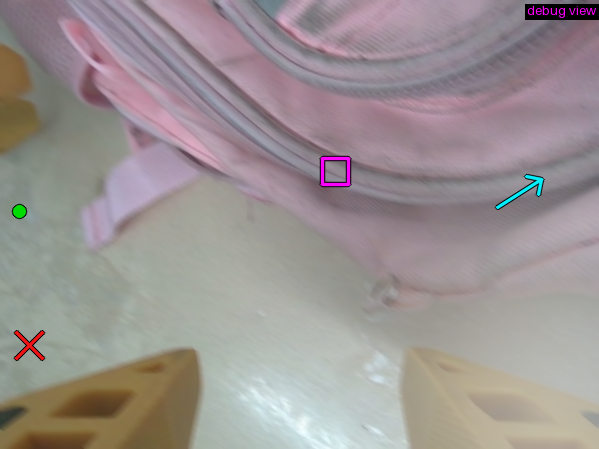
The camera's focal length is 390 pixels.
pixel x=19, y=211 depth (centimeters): 24.5
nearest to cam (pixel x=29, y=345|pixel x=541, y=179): pixel x=541, y=179
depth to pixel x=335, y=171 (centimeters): 10.9
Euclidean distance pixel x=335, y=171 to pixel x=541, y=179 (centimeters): 5.1
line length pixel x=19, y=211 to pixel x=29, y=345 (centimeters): 8.4
